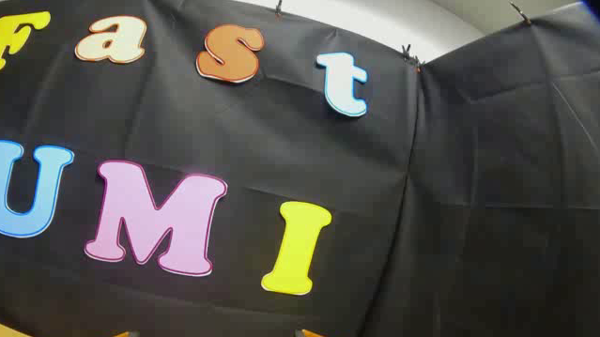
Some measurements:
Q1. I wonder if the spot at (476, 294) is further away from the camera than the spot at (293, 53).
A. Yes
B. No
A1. B

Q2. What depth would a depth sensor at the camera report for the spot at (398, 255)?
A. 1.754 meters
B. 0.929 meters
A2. B

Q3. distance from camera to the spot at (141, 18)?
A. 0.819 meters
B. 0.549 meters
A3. A

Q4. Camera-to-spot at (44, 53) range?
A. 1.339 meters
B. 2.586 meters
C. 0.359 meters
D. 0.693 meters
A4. D

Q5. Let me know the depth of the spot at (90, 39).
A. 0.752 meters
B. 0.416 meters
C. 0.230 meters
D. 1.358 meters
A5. A

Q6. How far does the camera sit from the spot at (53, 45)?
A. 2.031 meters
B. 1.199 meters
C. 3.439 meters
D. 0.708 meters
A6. D

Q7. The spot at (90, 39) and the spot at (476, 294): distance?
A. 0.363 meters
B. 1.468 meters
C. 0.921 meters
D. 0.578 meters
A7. B

